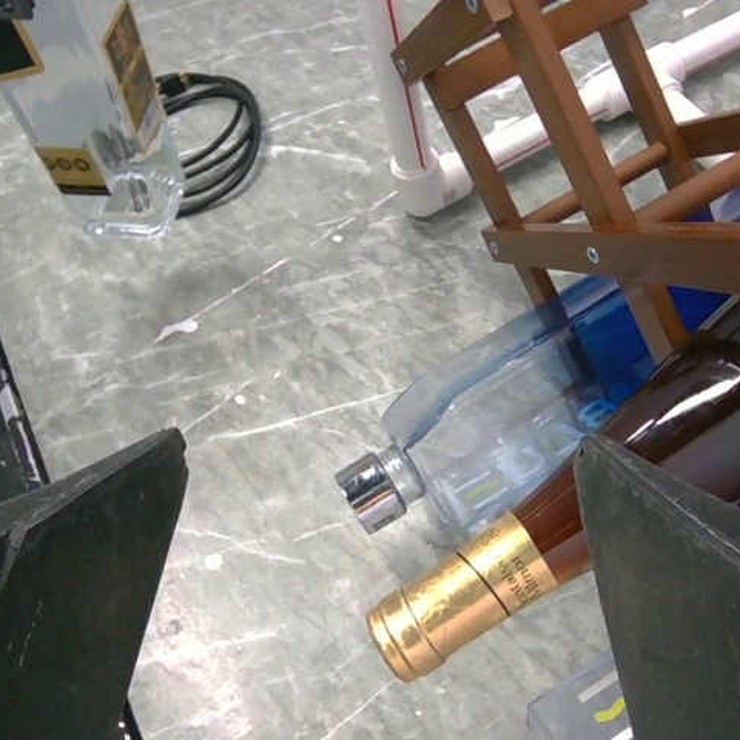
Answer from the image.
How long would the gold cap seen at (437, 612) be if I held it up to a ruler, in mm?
60 millimetres
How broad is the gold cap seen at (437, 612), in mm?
26 millimetres
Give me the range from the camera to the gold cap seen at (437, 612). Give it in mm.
219 millimetres
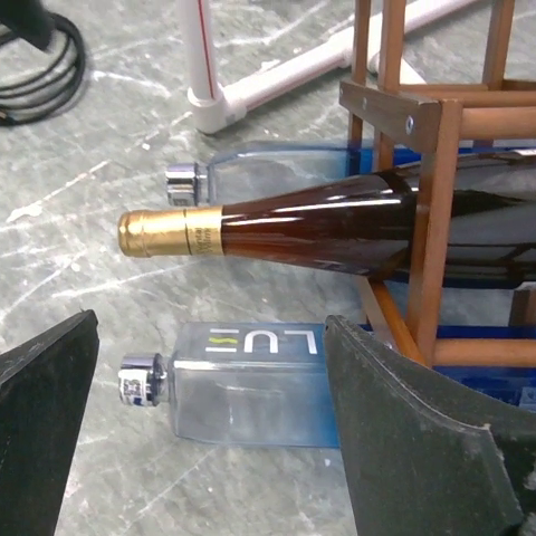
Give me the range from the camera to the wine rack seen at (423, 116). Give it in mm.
193 millimetres
